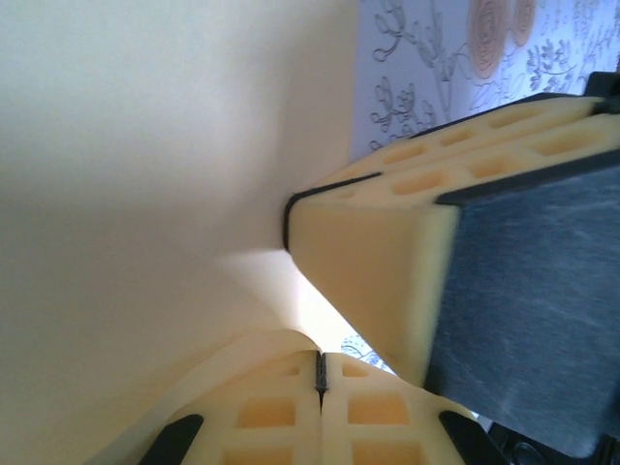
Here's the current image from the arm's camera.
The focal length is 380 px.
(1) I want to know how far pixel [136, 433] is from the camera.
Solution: 71 millimeters
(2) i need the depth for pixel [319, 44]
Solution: 82 millimeters
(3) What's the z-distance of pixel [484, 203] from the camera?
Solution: 52 millimeters
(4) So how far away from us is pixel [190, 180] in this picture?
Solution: 67 millimeters
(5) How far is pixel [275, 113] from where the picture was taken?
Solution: 78 millimeters
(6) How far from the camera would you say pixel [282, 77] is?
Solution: 77 millimeters
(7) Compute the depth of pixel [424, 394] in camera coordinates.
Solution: 69 millimeters
